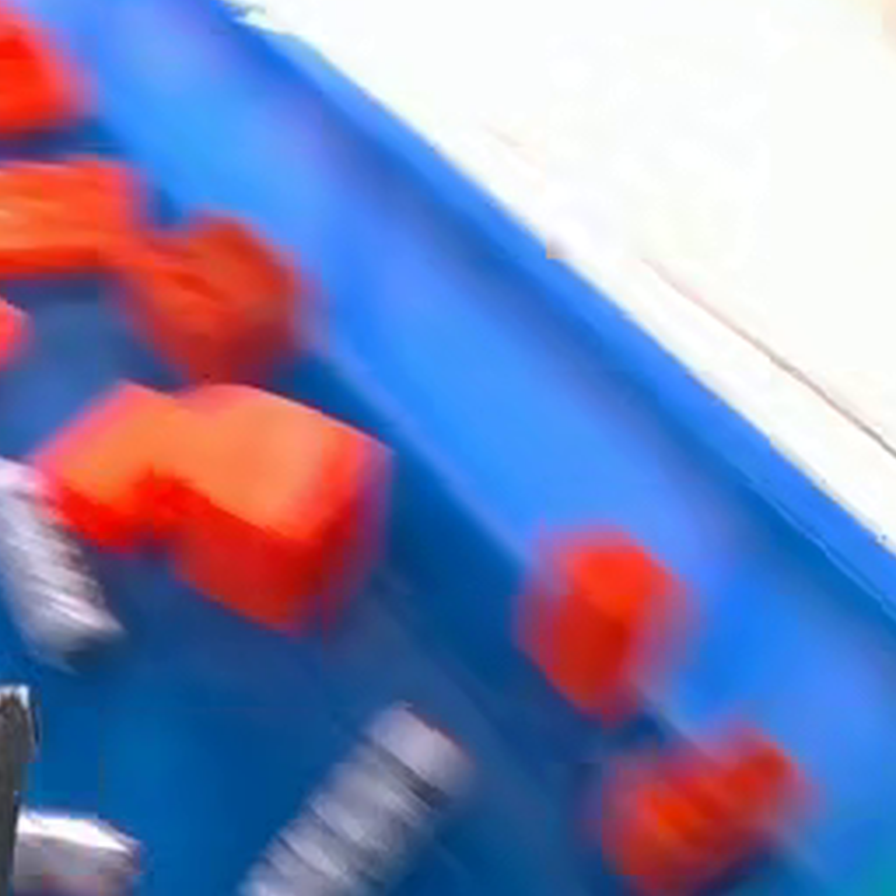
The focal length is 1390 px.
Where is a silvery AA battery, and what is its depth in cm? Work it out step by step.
Location: (348, 845)
Edge pixels: (314, 796), (403, 869)
Size in pixels = √((403 − 314)² + (869 − 796)²) = 115 px
Real size ≈ 2.0 cm
Distance from the camera = focal length × real size / size in pixels = 1390 × 2.0 / 115 = 24.2 cm
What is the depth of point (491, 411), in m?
0.260
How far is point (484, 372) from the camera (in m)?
0.258
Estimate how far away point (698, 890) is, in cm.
22.9
